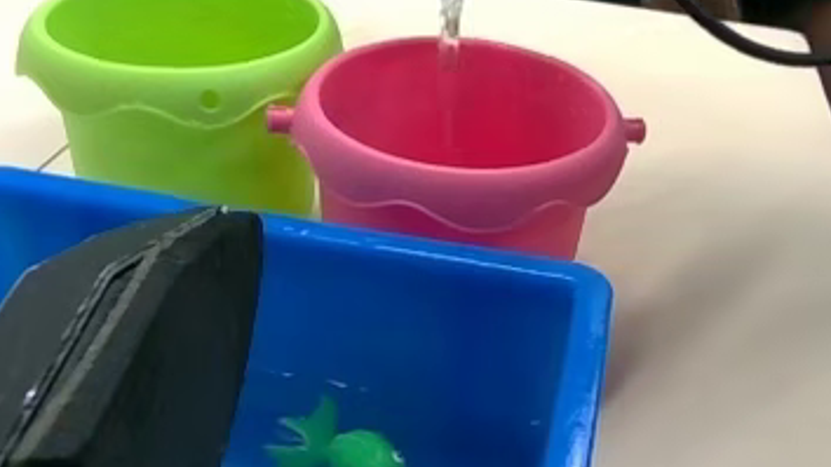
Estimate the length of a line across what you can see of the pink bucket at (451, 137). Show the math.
Physical span: about 12.1 cm
Opposite edges: (271, 110), (621, 164)
Span in pixels = sqrt((621 - 271)^2 + (164 - 110)^2) = 354 px
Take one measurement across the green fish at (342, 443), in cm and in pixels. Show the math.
Physical span: about 3.5 cm
Opposite edges: (275, 443), (390, 443)
Span in pixels = 390 - 275 = 115 px
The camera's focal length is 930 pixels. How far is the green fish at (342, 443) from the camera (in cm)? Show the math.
Depth = focal length * physical span / span in pixels = 930 * 3.5 / 115 = 28.3 cm
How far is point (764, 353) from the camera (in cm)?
36.3
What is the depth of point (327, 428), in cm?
28.2
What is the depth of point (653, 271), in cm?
40.2
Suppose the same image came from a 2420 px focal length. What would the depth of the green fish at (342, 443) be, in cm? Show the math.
Depth = focal length * physical span / span in pixels = 2420 * 3.5 / 115 = 73.7 cm
